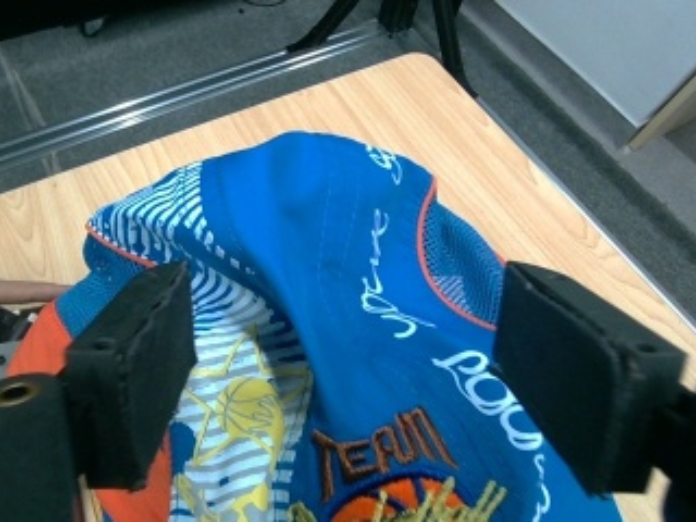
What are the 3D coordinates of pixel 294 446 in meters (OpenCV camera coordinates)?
(-0.012, 0.041, 0.104)

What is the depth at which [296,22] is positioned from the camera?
5.025 feet

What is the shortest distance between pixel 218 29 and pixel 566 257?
1.385 meters

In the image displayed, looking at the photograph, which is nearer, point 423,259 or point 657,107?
point 423,259

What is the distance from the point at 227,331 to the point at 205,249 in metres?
0.022

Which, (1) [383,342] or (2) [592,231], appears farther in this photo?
(2) [592,231]

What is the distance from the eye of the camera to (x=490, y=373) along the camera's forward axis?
0.107m

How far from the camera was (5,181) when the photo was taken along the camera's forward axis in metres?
1.106

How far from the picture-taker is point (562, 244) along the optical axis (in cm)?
46.6

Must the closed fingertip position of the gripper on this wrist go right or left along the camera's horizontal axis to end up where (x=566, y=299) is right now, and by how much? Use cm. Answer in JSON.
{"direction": "right", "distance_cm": 3.8}

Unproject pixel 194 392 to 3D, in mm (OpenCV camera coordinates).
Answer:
(-38, 32, 113)

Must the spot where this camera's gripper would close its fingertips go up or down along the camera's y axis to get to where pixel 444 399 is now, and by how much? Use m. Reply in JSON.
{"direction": "down", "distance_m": 0.026}

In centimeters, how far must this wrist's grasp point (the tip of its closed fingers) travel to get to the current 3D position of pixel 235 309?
2.9

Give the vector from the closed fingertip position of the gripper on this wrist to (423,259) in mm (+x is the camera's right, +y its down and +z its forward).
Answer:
(25, -7, 41)

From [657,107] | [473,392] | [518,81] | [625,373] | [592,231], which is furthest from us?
[518,81]

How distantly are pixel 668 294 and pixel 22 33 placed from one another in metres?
1.813

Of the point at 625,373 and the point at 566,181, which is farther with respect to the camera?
the point at 566,181

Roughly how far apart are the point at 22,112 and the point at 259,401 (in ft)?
4.768

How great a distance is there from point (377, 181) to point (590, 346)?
0.095m

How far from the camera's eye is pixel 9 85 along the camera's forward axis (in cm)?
123.0

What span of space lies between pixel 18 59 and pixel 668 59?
5.725ft

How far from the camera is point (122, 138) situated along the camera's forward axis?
4.051 feet

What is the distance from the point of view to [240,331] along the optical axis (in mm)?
119

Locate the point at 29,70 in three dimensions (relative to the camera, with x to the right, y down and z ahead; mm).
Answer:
(-911, -546, 1263)

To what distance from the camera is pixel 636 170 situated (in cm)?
140.9

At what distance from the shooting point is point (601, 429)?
7.0cm

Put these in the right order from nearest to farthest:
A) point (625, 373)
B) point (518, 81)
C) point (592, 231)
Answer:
point (625, 373) < point (592, 231) < point (518, 81)
